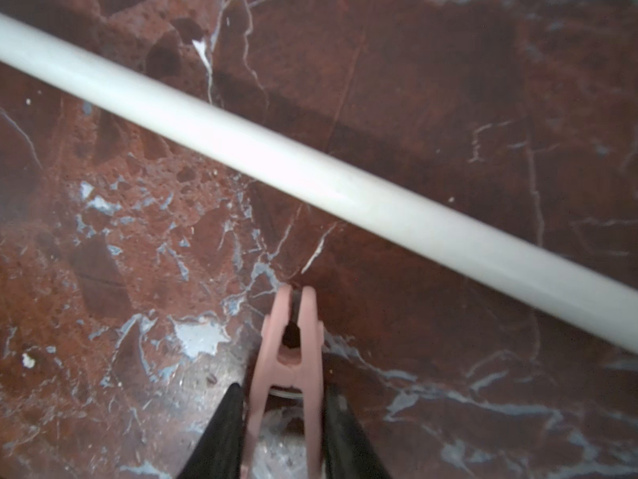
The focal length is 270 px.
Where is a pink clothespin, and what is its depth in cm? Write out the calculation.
Location: (288, 368)
Endpoints: (252, 381), (322, 383)
Size in the image = sqrt((322 - 252)**2 + (383 - 381)**2) = 70 px
Actual size ~ 2.3 cm
Depth = focal length * actual size / size in the image = 270 * 2.3 / 70 = 8.9 cm
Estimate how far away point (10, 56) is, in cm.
8.7
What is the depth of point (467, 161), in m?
0.088
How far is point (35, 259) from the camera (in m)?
0.112
